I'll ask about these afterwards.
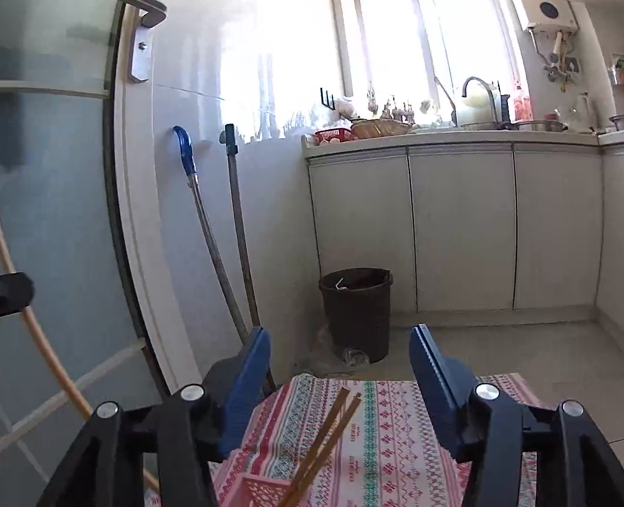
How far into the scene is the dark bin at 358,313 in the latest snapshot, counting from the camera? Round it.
98cm
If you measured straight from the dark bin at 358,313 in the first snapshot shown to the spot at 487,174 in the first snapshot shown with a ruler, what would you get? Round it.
68cm
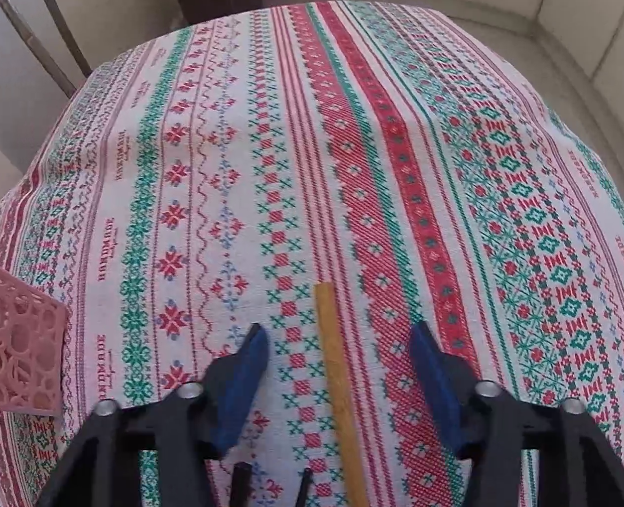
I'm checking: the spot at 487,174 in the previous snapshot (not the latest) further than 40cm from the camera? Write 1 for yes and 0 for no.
1
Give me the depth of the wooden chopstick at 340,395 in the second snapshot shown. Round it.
11cm
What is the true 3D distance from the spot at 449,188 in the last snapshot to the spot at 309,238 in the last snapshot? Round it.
8cm
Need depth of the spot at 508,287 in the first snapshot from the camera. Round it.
102cm
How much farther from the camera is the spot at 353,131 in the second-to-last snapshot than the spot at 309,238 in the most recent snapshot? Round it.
110cm
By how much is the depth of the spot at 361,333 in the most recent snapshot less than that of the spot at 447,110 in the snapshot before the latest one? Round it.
135cm
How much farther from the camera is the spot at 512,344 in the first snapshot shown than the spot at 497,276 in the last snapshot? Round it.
82cm
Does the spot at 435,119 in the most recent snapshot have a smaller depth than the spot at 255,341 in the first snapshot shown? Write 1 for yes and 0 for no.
0
